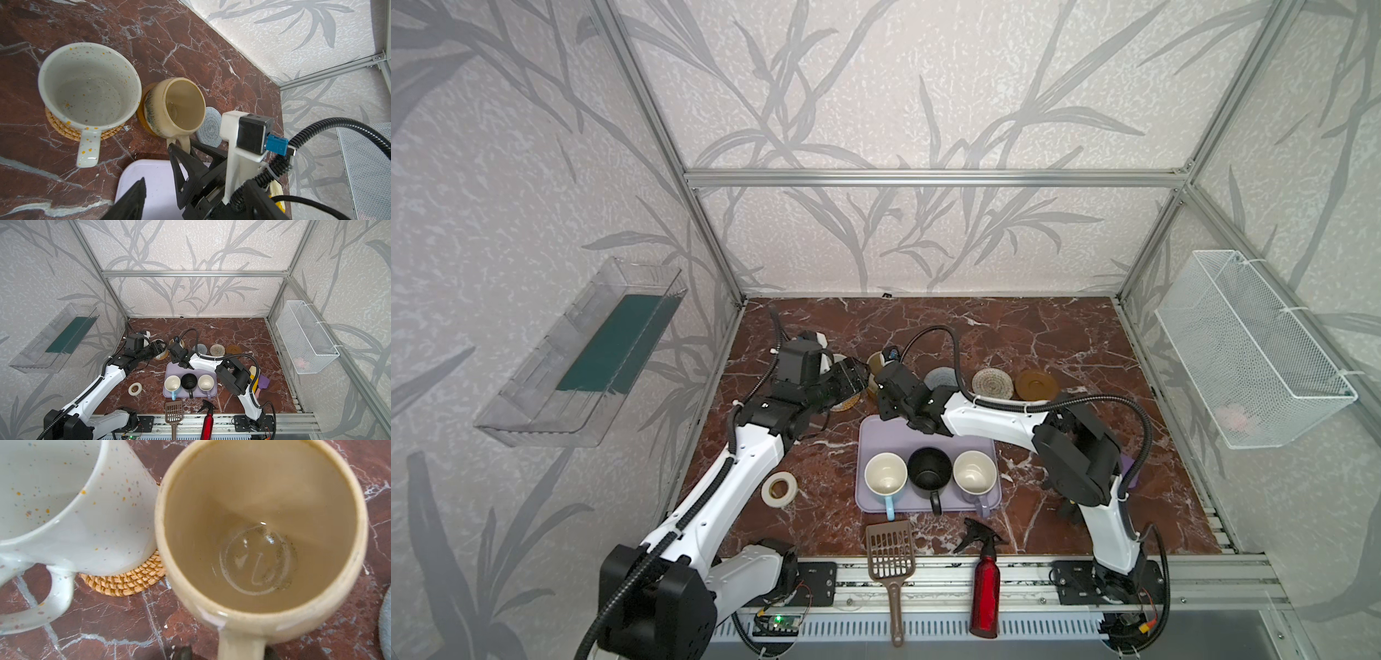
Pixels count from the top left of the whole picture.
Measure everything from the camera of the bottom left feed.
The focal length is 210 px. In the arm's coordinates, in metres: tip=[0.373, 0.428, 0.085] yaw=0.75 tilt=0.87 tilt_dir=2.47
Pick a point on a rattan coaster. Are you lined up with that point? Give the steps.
Rattan coaster: pixel (125, 580)
Spot straight below the gripper: (221, 656)
Offset right in the picture ≈ -0.094 m
Offset up in the picture ≈ 0.048 m
Picture right, in the arm's axes = (cos(yaw), sin(yaw)) = (cos(0.75), sin(0.75)) = (0.732, 0.682)
Picture up, in the arm's axes = (-sin(yaw), cos(yaw)) = (-0.682, 0.732)
Move = offset right × picture right + offset up × picture up = -0.094 × (0.732, 0.682) + 0.048 × (-0.682, 0.732) = (-0.102, -0.029) m
Goal = tip + move = (0.373, 0.428) + (-0.102, -0.029) = (0.271, 0.399) m
Length of the move = √((-0.102)² + (-0.029)²) = 0.106 m
Lined up (within 0.02 m)? 0.106 ≥ 0.02, so no
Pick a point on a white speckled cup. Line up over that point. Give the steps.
White speckled cup: pixel (26, 474)
Spot straight below the gripper: (221, 656)
Offset right in the picture ≈ -0.132 m
Offset up in the picture ≈ 0.102 m
Picture right, in the arm's axes = (cos(yaw), sin(yaw)) = (cos(0.75), sin(0.75)) = (0.732, 0.682)
Picture up, in the arm's axes = (-sin(yaw), cos(yaw)) = (-0.682, 0.732)
Move = offset right × picture right + offset up × picture up = -0.132 × (0.732, 0.682) + 0.102 × (-0.682, 0.732) = (-0.166, -0.015) m
Goal = tip + move = (0.373, 0.428) + (-0.166, -0.015) = (0.207, 0.413) m
Length of the move = √((-0.166)² + (-0.015)²) = 0.167 m
Already lined up (within 0.02 m)? 0.167 ≥ 0.02, so no
